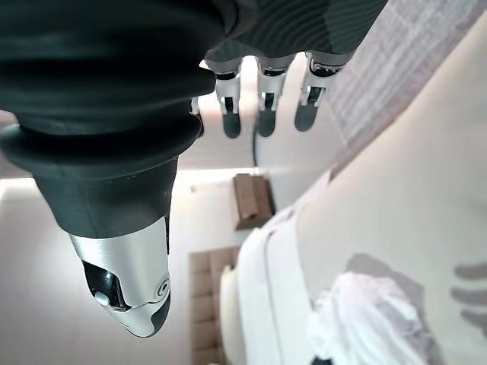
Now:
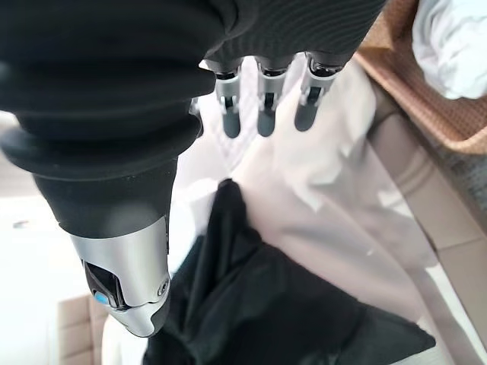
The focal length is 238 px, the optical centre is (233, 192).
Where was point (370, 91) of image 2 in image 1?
out of view
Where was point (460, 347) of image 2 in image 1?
out of view
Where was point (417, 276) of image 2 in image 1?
out of view
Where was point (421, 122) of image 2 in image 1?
out of view
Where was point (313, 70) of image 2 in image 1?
on the gripper
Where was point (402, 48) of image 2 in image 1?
out of view
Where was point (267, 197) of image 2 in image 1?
[438, 164]
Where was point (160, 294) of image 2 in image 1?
on the gripper
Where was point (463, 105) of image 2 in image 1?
out of view
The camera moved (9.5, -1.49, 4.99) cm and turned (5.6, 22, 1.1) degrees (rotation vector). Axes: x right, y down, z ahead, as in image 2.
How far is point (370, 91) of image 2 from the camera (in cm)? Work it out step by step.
Same point in image 1: out of view, so can't triangulate
Estimated depth ≈ 43.5 cm
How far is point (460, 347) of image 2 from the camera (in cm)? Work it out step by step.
Same point in image 1: out of view, so can't triangulate
Estimated depth ≈ 30.8 cm
